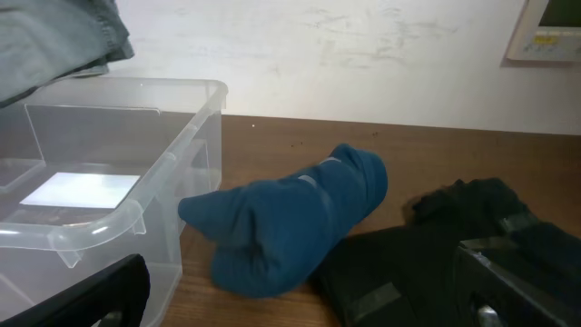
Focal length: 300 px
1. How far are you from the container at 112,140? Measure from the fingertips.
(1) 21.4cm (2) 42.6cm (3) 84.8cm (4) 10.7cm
(2)
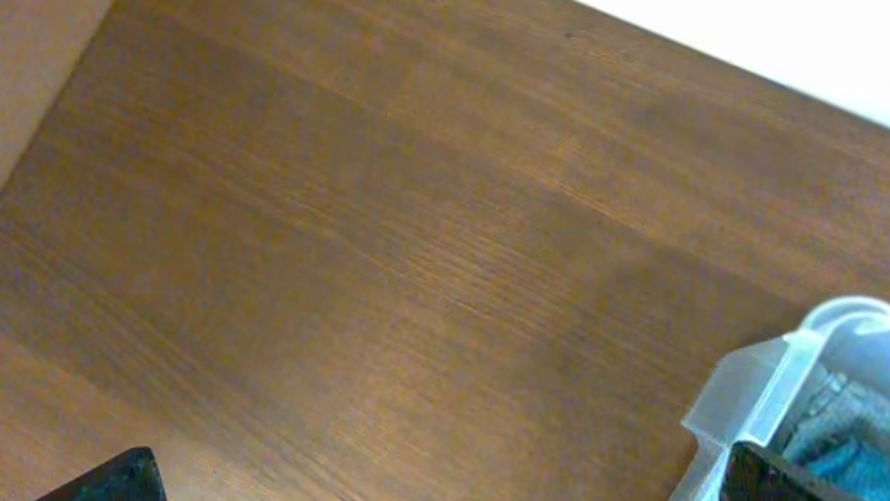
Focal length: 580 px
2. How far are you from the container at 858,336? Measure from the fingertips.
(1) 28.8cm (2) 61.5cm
(1)
